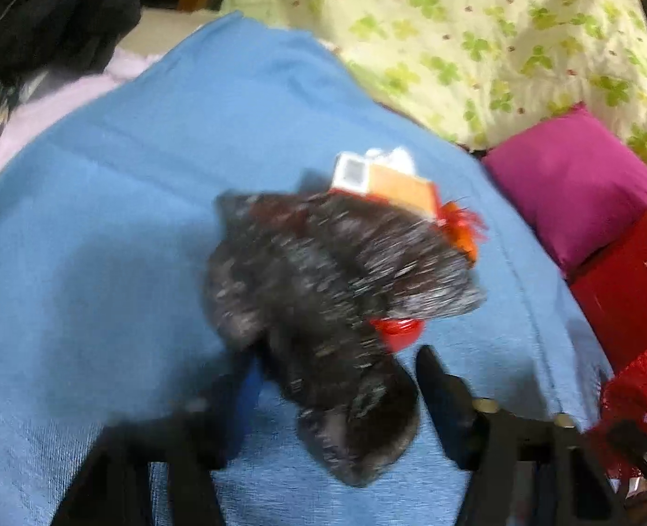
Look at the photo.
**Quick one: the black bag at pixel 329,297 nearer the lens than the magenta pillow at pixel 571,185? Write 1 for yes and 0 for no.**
1

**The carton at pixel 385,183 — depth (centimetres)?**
19.1 cm

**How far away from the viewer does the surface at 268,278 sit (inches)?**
4.3 in

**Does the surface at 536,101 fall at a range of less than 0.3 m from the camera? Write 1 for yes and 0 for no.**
0

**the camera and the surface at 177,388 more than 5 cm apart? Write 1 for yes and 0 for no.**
1

